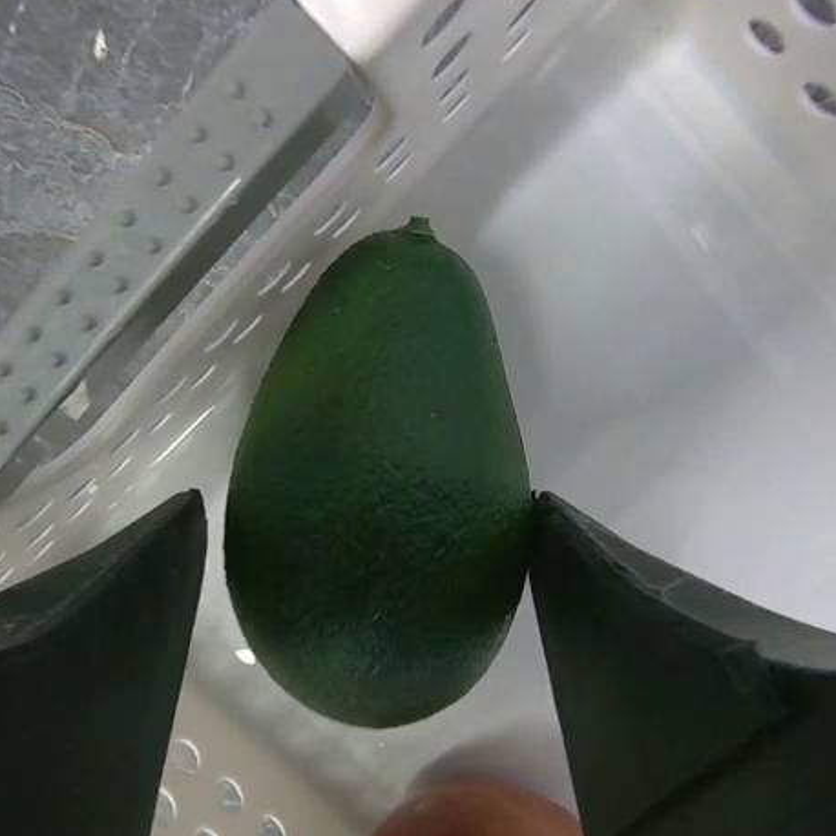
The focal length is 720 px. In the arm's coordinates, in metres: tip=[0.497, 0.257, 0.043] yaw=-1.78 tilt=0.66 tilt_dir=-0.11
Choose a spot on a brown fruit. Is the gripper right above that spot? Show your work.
Brown fruit: pixel (455, 829)
Spot straight below the gripper: (363, 500)
Offset right in the image ~ 0.021 m
Offset up in the image ~ -0.074 m
Image right, in the arm's axes = (cos(yaw), sin(yaw)) = (cos(-1.78), sin(-1.78)) = (-0.208, -0.978)
Image up, in the arm's axes = (-sin(yaw), cos(yaw)) = (0.978, -0.208)
Move = offset right * image right + offset up * image up = 0.021 * (-0.208, -0.978) + (-0.074) * (0.978, -0.208) = (-0.077, -0.005) m
Target = tip + move = (0.497, 0.257) + (-0.077, -0.005) = (0.420, 0.252) m
Length of the move = sqrt((-0.077)**2 + (-0.005)**2) = 0.077 m
Lined up (within 0.02 m)? 0.077 >= 0.02, so no
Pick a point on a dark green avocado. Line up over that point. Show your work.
Dark green avocado: pixel (382, 475)
Spot straight below the gripper: (363, 500)
Offset right in the image ~ 0.005 m
Offset up in the image ~ 0.015 m
Image right, in the arm's axes = (cos(yaw), sin(yaw)) = (cos(-1.78), sin(-1.78)) = (-0.208, -0.978)
Image up, in the arm's axes = (-sin(yaw), cos(yaw)) = (0.978, -0.208)
Move = offset right * image right + offset up * image up = 0.005 * (-0.208, -0.978) + 0.015 * (0.978, -0.208) = (0.014, -0.008) m
Target = tip + move = (0.497, 0.257) + (0.014, -0.008) = (0.511, 0.249) m
Length of the move = sqrt(0.014**2 + (-0.008)**2) = 0.016 m
Lined up before the move (within 0.02 m)? 0.016 < 0.02, so yes
